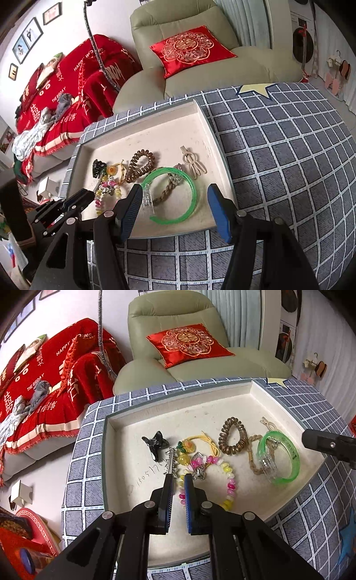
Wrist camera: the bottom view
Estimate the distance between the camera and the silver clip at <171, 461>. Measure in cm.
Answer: 16.4
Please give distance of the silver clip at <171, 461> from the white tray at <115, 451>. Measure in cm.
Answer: 8.8
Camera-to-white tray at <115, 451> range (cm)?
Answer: 18.9
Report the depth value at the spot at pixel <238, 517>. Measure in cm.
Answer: 6.6
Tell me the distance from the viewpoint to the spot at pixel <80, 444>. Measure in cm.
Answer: 20.3
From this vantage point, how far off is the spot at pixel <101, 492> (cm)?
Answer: 15.2
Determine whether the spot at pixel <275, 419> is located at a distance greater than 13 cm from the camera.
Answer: yes
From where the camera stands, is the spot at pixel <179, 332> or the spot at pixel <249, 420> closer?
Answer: spot at pixel <249, 420>
